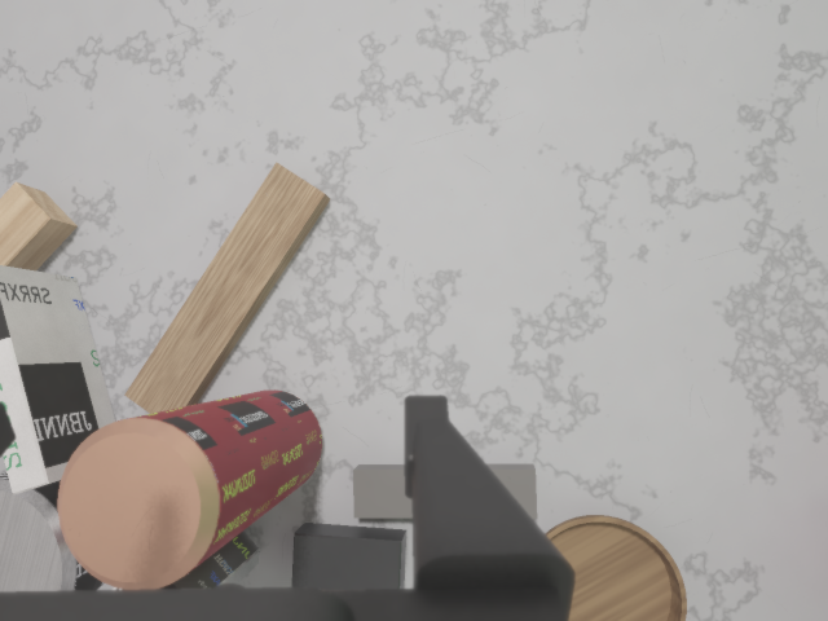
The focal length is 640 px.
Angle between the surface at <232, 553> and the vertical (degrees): 12 degrees
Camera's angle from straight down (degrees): 7 degrees
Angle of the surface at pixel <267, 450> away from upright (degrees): 0 degrees
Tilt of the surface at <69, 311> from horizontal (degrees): 90 degrees
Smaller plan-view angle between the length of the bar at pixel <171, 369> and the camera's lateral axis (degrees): 56 degrees
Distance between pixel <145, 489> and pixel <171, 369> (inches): 5 inches
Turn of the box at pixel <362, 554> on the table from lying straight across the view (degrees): 2 degrees
